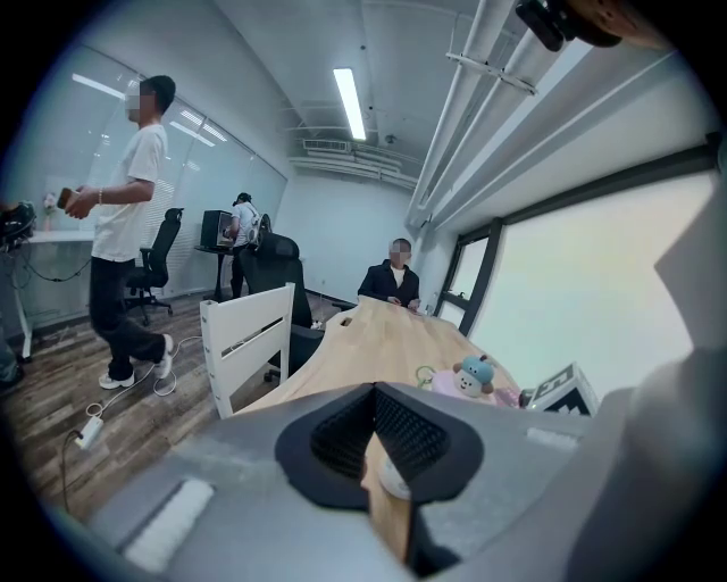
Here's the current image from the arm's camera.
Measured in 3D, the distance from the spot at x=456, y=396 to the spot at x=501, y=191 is 1404 mm.
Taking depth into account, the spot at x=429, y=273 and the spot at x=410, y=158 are 2050 mm apart.
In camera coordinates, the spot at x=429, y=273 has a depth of 2399 mm.
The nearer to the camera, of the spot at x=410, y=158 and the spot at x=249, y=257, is the spot at x=249, y=257.
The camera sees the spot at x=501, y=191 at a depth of 897 mm.
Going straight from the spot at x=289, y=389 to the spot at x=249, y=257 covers 822 mm.
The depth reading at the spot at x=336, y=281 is 3507 mm.
